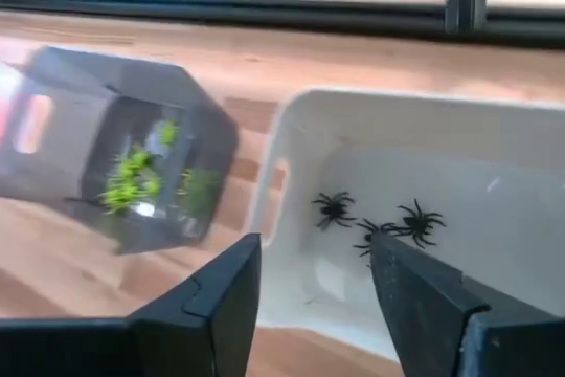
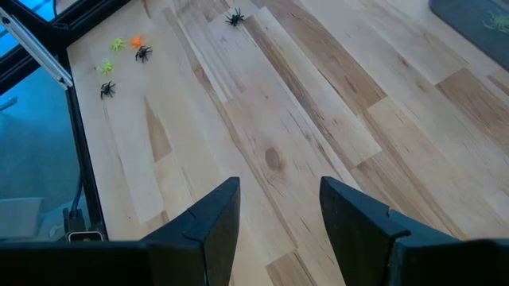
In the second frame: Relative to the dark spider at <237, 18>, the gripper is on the right.
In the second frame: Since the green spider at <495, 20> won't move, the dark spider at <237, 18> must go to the right in the image to meet it.
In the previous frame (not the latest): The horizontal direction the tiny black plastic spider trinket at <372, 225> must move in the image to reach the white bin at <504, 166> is right.
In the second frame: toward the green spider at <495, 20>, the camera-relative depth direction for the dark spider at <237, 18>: closer
